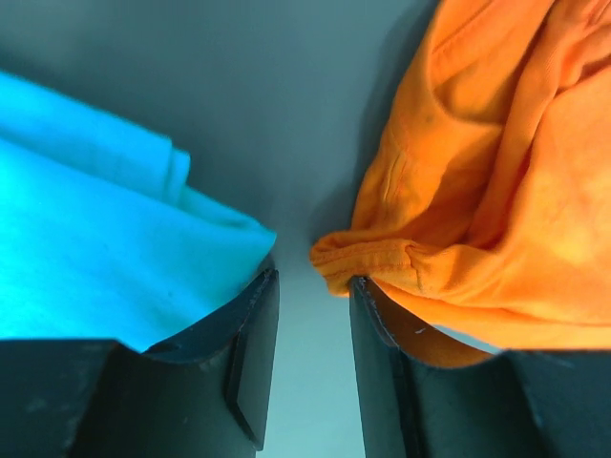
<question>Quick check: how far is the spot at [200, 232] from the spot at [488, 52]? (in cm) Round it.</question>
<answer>~11 cm</answer>
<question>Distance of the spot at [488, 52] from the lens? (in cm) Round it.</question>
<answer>~12 cm</answer>
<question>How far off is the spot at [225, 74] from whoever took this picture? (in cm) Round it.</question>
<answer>~11 cm</answer>
